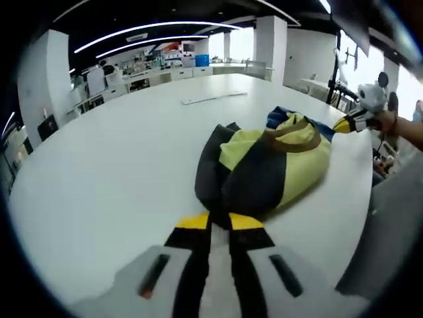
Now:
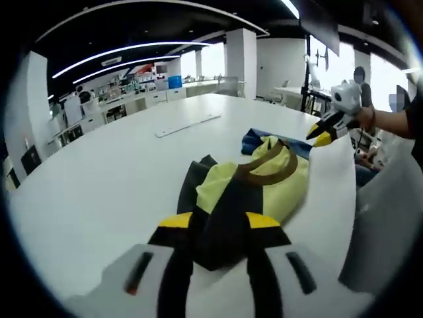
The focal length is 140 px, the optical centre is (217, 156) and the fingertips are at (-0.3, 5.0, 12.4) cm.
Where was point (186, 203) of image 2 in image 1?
[207, 163]
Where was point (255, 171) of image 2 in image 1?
[280, 138]
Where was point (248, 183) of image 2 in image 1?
[271, 148]
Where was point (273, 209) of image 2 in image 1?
[297, 175]
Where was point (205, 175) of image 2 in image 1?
[229, 137]
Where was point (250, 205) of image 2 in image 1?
[272, 169]
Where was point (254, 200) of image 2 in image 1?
[277, 165]
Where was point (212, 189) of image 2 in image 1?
[236, 147]
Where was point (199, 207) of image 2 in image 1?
[221, 163]
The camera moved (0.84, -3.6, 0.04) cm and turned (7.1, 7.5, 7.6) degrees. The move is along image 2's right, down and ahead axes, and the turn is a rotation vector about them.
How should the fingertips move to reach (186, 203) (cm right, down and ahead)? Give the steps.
Same point in image 1: (207, 163)
Lens distortion: too large to triangulate
Depth ≈ 20.8 cm
Right of the camera ≈ -4.9 cm
Down from the camera ≈ 7.3 cm
Offset = (right, down, depth) - fingertips = (-4.9, 7.3, 20.8) - (-0.3, 5.0, 12.4) = (-4.6, 2.3, 8.4) cm
Would closing now pinch that exact spot? no
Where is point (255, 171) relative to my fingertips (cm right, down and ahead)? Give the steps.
Same point in image 1: (280, 138)
Lens distortion: small
Without the rotation = (280, 138) rotated by (-7.1, -7.5, -7.6) degrees = (257, 149)
Shift in y = 149 - 171 = -22 px
Pixels from centre = 149 - 156 = -7 px
Depth = (focal length · move down - pixels from centre · move ahead) / shift = (140 · (-3.6) - (-7) · 0.04) / (-22) = (-504 - (-0.28)) / (-22) = -503.72 / (-22) = 22.9 cm
Right of the camera ≈ 6.4 cm
Down from the camera ≈ 2.4 cm
Offset = (right, down, depth) - fingertips = (6.4, 2.4, 22.9) - (-0.3, 5.0, 12.4) = (6.7, -2.6, 10.5) cm
Would closing now pinch that exact spot? no
